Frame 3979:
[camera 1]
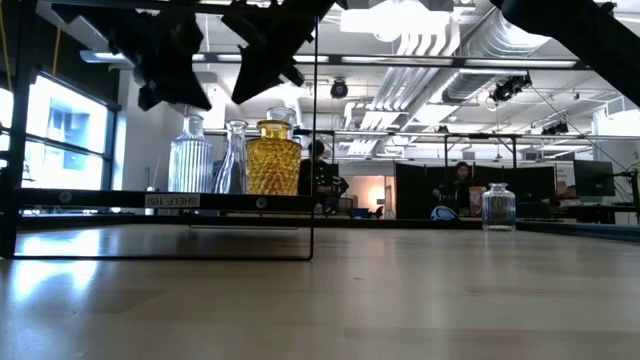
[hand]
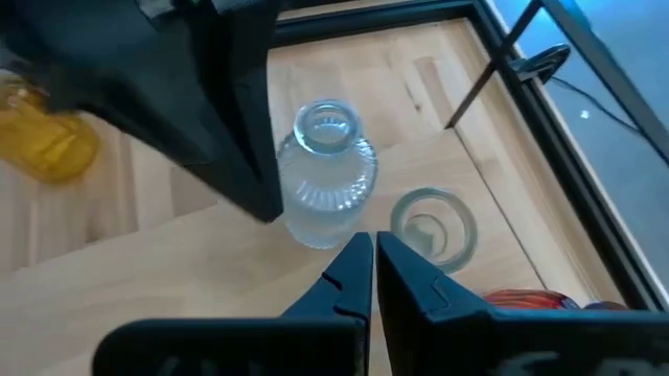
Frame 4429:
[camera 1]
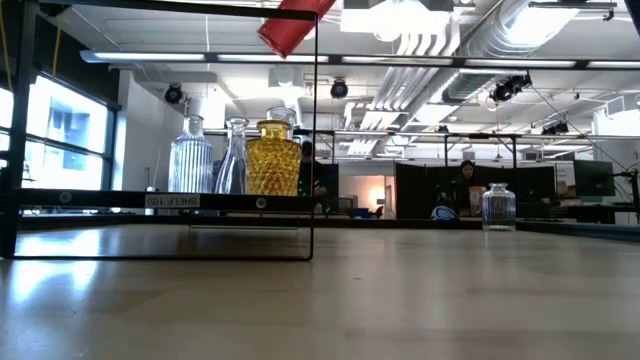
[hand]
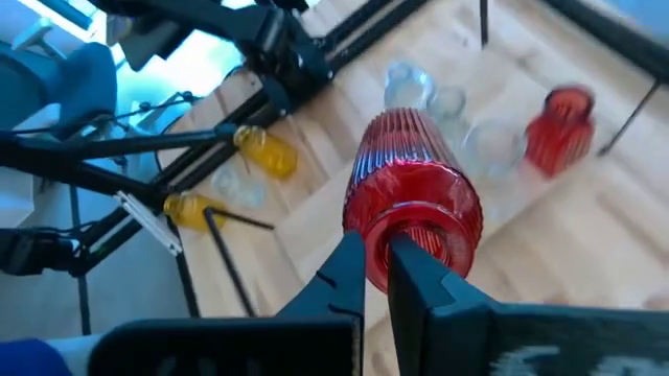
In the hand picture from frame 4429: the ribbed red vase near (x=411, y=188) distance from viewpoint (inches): 4.5
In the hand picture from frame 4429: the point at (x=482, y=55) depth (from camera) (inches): 18.0
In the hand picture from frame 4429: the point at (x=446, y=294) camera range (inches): 2.6
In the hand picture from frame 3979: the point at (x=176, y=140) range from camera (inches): 4.0
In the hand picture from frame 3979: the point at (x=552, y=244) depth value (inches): 12.7
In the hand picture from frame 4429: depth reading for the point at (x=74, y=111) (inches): 62.8
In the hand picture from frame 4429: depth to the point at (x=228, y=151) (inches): 25.7
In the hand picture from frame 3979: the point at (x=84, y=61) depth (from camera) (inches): 3.0
